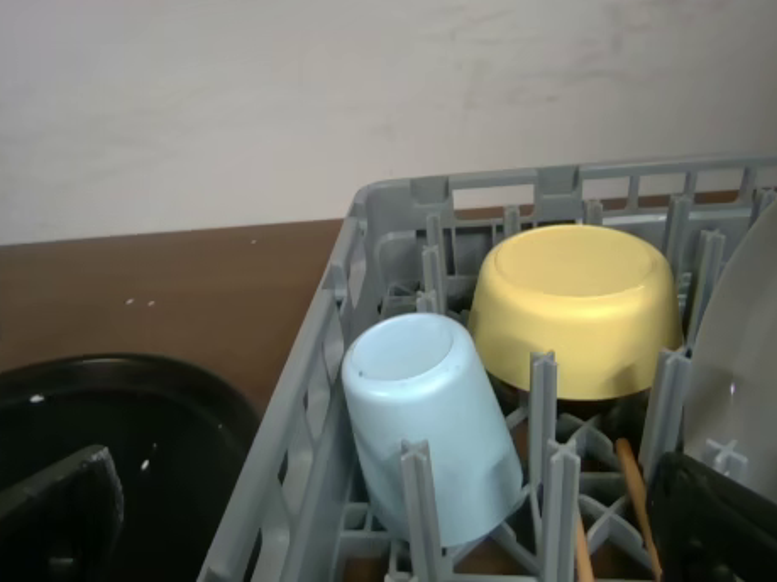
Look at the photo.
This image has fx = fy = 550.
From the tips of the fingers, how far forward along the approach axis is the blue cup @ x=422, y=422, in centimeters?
Around 10.1 centimeters
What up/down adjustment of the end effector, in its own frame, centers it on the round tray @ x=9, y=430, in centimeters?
18.7 centimeters down
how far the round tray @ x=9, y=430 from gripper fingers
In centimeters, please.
Around 39.4 centimeters
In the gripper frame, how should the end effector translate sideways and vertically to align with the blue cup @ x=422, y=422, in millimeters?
18 millimeters right / 71 millimeters down
